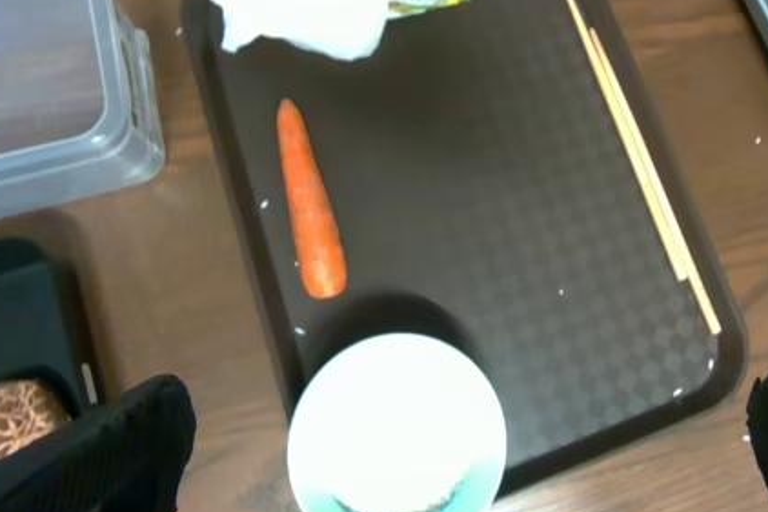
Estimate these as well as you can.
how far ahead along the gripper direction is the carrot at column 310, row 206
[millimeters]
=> 262 millimeters
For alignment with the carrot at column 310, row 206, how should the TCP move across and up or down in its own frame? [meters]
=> Left 0.104 meters, down 0.099 meters
